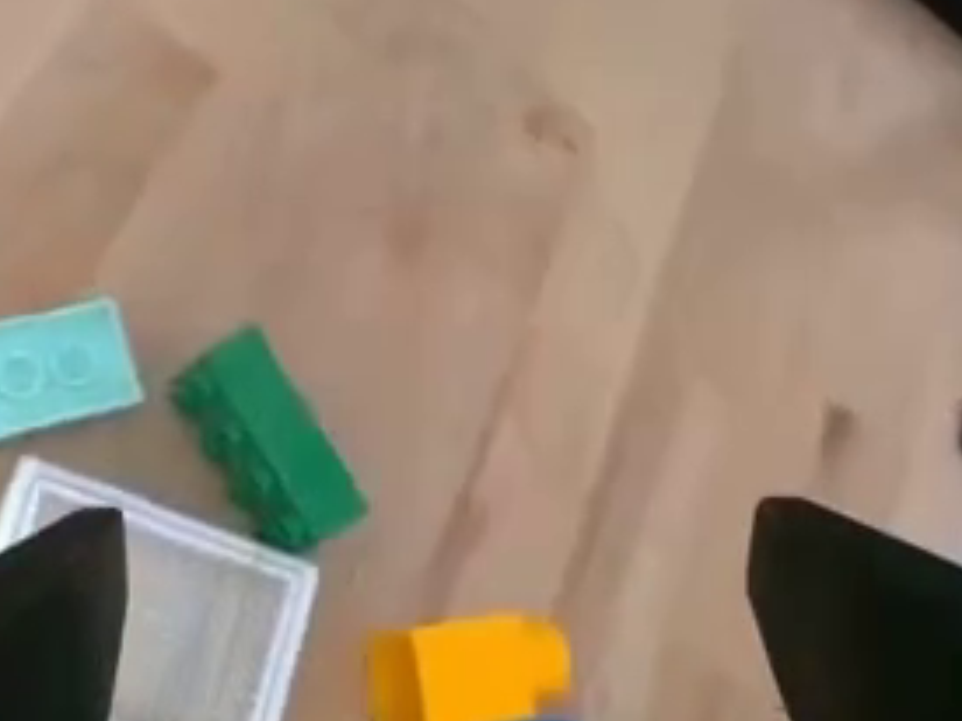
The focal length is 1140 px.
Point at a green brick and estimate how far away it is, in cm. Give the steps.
Pixel: (264, 432)
Edges: (206, 347), (324, 542)
Span in the image = sqrt((324 - 206)**2 + (542 - 347)**2) = 228 px
True span ~ 6.4 cm
Distance from the camera = focal length * true span / span in the image = 1140 * 6.4 / 228 = 32.0 cm
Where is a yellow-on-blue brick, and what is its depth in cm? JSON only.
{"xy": [470, 715], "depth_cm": 32.0}
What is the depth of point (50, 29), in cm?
36.2
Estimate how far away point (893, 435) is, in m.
0.474
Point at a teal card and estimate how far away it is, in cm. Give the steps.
Pixel: (15, 376)
Edges: (1, 320), (29, 432)
Span in the image = sqrt((29 - 1)**2 + (432 - 320)**2) = 115 px
True span ~ 3.3 cm
Distance from the camera = focal length * true span / span in the image = 1140 * 3.3 / 115 = 32.7 cm
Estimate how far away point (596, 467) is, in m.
0.404
